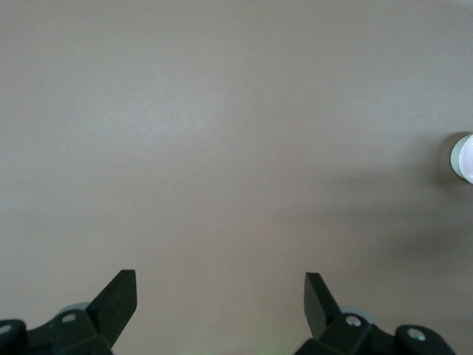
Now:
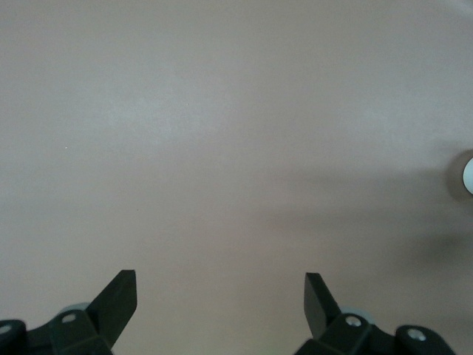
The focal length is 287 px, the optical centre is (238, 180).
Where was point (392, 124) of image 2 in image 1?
[377, 112]
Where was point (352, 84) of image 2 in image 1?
[335, 75]
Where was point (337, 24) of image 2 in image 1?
[317, 17]
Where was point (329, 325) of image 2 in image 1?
on the gripper
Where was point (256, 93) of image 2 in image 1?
[241, 89]
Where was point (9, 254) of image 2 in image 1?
[15, 255]
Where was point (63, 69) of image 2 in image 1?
[58, 75]
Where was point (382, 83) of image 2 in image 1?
[365, 71]
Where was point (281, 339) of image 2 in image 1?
[279, 329]
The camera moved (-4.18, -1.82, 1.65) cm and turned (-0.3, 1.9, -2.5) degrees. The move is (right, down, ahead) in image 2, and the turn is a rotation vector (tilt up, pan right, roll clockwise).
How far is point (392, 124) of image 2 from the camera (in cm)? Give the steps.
In image 1: (377, 112)
Lens distortion: small
Without the rotation = (377, 112) rotated by (0.3, -1.9, 2.5) degrees = (368, 117)
Shift in x = 368 − 392 = -24 px
Pixels from centre = 368 − 238 = 130 px
Depth = (focal length × move right − pixels from centre × move ahead) / shift = (287 × (-4.18) − 130 × 1.65) / (-24) = (-1199.66 − 214.5) / (-24) = -1414.16 / (-24) = 58.9 cm
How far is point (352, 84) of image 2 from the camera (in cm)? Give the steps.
In image 1: (335, 75)
Lens distortion: small
Without the rotation = (335, 75) rotated by (0.3, -1.9, 2.5) degrees = (329, 79)
Shift in x = 329 − 352 = -23 px
Pixels from centre = 329 − 238 = 91 px
Depth = (focal length × move right − pixels from centre × move ahead) / shift = (287 × (-4.18) − 91 × 1.65) / (-23) = (-1199.66 − 150.15) / (-23) = -1349.81 / (-23) = 58.7 cm
